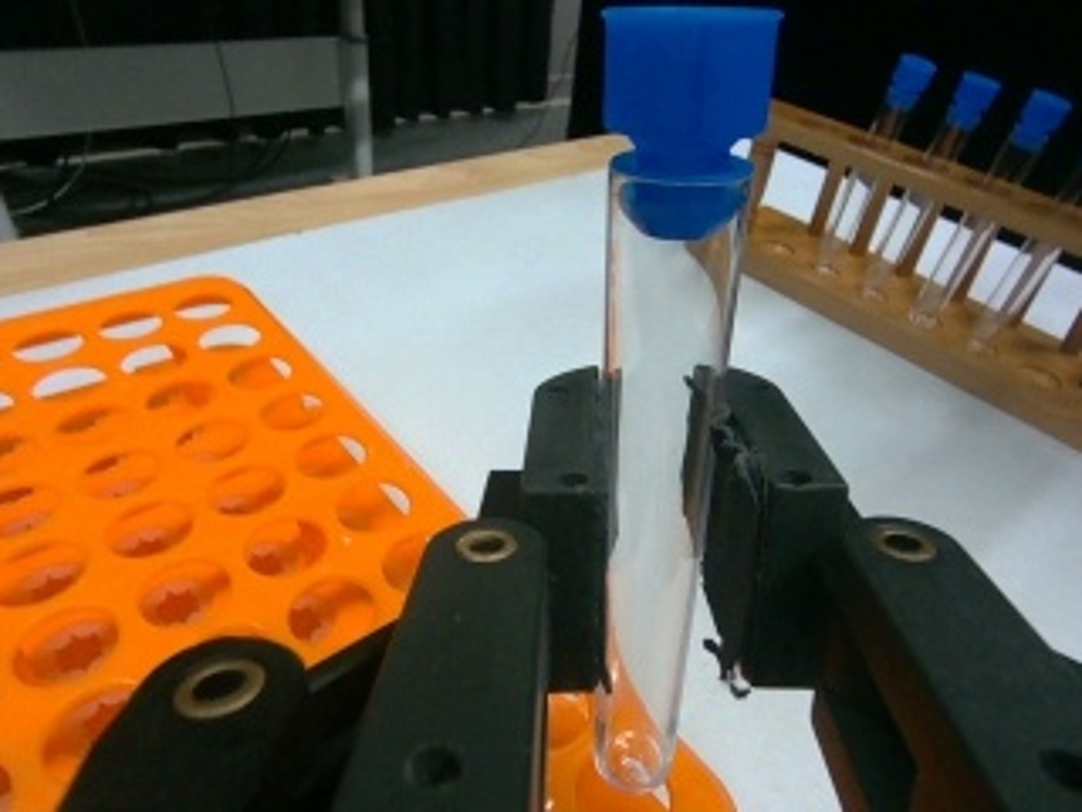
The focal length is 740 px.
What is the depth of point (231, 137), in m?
2.018
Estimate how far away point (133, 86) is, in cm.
144.6
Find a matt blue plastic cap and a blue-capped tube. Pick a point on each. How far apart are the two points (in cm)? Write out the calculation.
Matt blue plastic cap: pixel (688, 55), depth ≈ 6.0 cm
Blue-capped tube: pixel (1046, 109), depth ≈ 30.8 cm
Offset in the image plane ≈ 21.1 cm
Depth offset = 30.8 - 6.0 = 24.8 cm
Straight-line distance = √(offset in the image plane² + depth offset²) = √(21.1² + 24.8²) = 32.6 cm
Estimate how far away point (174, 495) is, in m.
0.178
